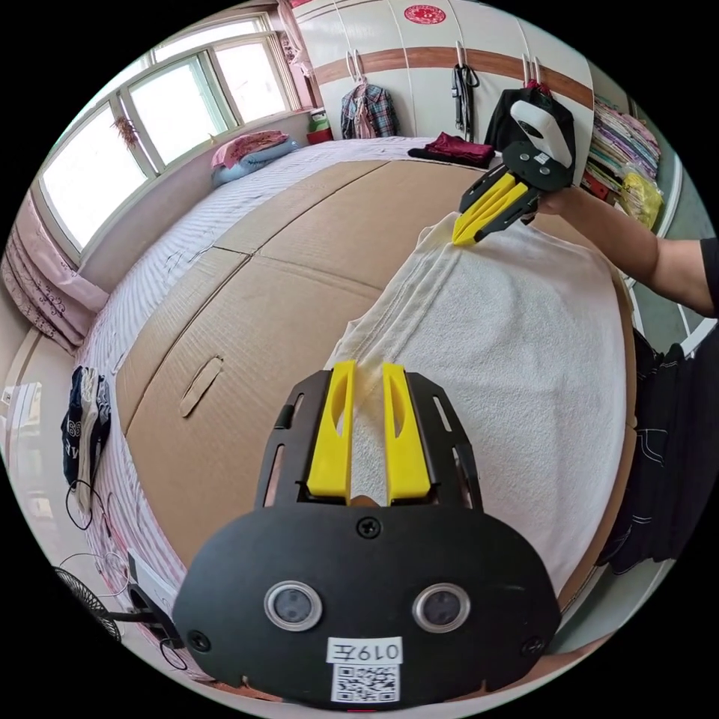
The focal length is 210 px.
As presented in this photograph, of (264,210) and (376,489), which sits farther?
(264,210)

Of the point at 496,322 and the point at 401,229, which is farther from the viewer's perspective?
the point at 401,229

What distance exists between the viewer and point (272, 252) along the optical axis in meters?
0.483

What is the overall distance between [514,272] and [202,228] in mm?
1538

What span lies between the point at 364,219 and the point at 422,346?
16.07 inches

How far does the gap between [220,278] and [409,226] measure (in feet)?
1.716

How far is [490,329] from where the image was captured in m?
0.275

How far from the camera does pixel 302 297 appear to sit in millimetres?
380

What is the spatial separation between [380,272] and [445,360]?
21.0cm

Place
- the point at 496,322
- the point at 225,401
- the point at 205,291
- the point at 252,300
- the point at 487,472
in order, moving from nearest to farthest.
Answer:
1. the point at 487,472
2. the point at 496,322
3. the point at 225,401
4. the point at 252,300
5. the point at 205,291

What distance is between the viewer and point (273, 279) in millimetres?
426

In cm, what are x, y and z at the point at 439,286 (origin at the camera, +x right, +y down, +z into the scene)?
(12.5, -12.8, 32.3)

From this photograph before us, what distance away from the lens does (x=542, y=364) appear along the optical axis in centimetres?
23.8

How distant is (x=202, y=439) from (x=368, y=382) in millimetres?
309

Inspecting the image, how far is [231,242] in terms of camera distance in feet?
1.931

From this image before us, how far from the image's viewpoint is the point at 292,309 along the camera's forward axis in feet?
1.218

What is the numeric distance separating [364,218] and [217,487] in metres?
0.664

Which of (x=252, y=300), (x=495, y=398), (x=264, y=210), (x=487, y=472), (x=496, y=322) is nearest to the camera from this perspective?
(x=487, y=472)

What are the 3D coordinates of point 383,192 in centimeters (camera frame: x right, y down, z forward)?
(6.6, -55.2, 54.9)

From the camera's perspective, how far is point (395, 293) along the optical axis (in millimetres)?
327

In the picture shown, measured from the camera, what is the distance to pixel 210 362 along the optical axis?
1.183 feet

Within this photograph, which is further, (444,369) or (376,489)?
(444,369)

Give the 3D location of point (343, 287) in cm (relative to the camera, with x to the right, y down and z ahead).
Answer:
(-3.7, -14.1, 37.2)
